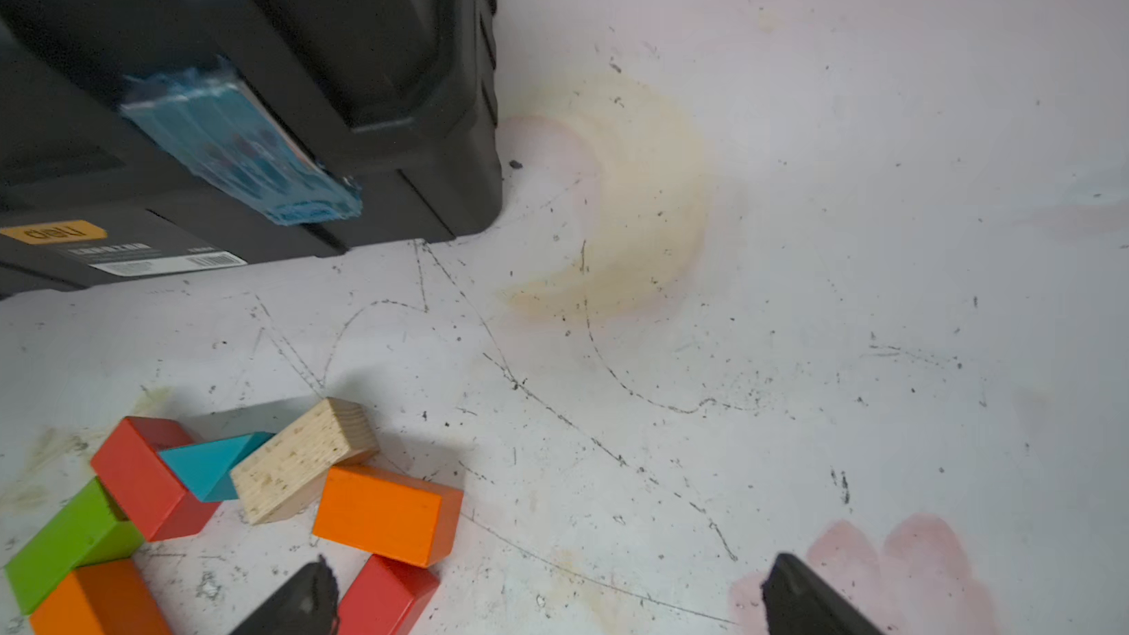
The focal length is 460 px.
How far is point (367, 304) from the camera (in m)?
0.275
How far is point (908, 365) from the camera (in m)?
0.218
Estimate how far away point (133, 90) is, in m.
0.146
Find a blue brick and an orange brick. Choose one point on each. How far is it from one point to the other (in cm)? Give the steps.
Blue brick: pixel (201, 463), depth ~ 23.3 cm
Orange brick: pixel (383, 512), depth ~ 21.3 cm
Difference across the image ~ 10.1 cm
Depth difference = 23.3 - 21.3 = 2.0 cm
Distance = sqrt(difference across the image**2 + depth difference**2) = sqrt(10.1**2 + 2.0**2) = 10.3 cm
